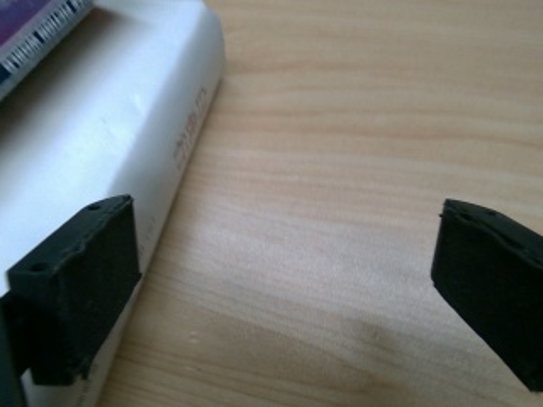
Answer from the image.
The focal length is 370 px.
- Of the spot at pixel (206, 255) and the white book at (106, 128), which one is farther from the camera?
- the spot at pixel (206, 255)
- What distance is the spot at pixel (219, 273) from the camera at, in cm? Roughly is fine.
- 13 centimetres
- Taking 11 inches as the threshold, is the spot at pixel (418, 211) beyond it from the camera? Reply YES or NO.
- NO
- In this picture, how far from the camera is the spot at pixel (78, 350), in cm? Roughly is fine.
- 6 centimetres
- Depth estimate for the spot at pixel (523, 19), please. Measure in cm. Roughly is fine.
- 21 centimetres
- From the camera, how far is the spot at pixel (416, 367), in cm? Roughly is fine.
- 11 centimetres
